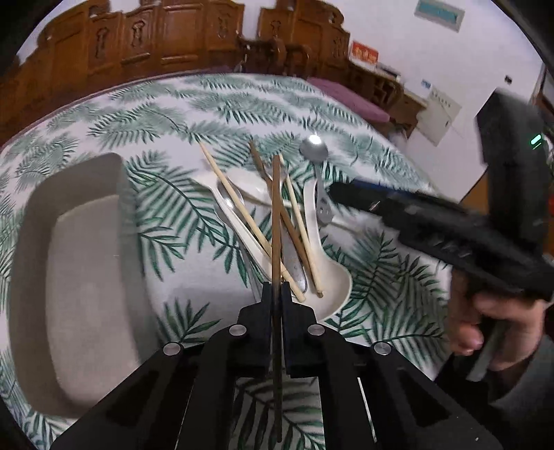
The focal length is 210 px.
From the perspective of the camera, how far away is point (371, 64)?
1.176 meters

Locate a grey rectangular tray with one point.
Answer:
[35, 242]

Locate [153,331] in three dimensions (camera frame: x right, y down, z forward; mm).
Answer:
(-86, 66, 119)

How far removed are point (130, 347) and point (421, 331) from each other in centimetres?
26.7

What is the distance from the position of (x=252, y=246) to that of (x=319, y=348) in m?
0.118

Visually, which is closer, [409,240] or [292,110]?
[409,240]

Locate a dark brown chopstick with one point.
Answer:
(276,208)

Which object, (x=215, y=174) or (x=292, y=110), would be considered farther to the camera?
(x=292, y=110)

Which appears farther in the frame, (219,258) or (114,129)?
(114,129)

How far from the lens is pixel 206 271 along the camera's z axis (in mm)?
164

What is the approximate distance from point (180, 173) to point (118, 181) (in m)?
0.096

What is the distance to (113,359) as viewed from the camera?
102 millimetres

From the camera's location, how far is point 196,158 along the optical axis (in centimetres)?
24.0

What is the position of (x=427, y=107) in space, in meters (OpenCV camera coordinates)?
(1.208, -1.028, 1.158)

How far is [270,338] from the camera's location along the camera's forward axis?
80mm

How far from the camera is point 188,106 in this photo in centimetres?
32.6

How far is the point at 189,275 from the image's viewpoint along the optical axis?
0.159 meters

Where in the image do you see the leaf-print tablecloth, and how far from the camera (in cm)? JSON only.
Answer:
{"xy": [194, 114], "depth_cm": 30.7}

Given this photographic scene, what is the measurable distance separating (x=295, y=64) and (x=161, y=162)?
81.5 centimetres

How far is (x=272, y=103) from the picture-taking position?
0.394m

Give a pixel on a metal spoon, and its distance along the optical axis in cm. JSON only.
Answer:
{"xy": [314, 150], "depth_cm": 27.9}
